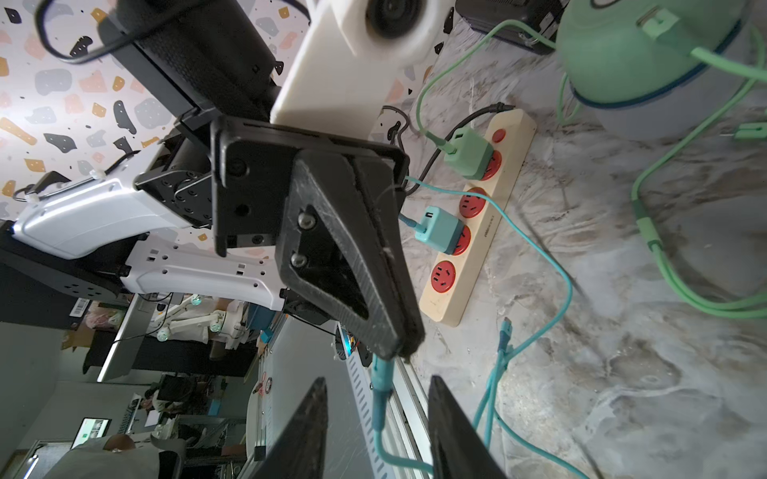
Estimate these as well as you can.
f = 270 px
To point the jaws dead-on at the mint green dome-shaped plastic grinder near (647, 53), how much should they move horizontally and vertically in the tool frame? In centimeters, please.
right 16.0 centimeters, up 10.8 centimeters
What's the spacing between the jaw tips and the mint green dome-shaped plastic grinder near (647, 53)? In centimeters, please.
approximately 23.2 centimeters
